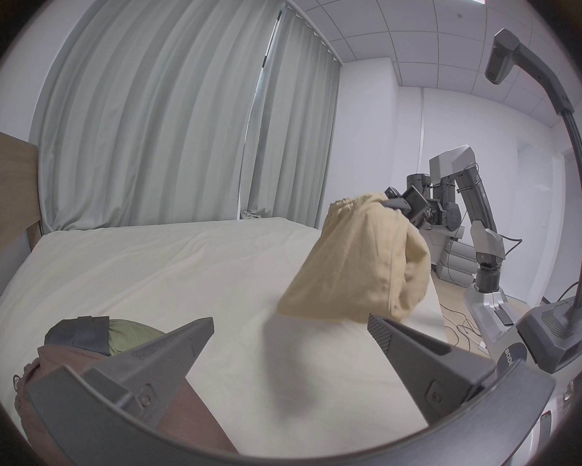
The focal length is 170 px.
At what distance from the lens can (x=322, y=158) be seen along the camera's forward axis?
7.002 feet

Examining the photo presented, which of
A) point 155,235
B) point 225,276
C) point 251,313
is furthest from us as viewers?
point 155,235

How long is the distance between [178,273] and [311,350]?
440mm

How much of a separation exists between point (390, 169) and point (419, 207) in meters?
2.425

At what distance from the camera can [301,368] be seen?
24.6 cm

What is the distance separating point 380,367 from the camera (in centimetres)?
25.1

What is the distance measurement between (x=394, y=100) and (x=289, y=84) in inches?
66.41

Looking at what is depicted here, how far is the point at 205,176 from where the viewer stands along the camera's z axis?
1.097m

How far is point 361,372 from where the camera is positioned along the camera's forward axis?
242 millimetres

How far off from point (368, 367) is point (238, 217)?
1424 millimetres

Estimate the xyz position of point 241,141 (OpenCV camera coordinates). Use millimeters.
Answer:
(-397, -750, 1220)

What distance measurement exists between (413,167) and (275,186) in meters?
2.192

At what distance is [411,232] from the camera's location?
0.190 m

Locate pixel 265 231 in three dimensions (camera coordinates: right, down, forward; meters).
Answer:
(-0.178, -0.010, 1.147)

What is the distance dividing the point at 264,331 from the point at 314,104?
7.491 feet

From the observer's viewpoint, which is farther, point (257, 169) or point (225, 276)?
point (257, 169)

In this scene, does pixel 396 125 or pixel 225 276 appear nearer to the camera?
pixel 225 276

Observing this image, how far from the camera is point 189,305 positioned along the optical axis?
1.099 feet

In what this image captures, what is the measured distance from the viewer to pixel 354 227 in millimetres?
210

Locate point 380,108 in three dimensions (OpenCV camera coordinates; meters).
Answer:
(1.208, -1.671, 1.753)

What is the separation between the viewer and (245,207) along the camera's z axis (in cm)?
147.7

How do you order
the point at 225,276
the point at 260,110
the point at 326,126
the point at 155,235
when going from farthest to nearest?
the point at 326,126 → the point at 260,110 → the point at 155,235 → the point at 225,276

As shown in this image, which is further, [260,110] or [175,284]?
[260,110]
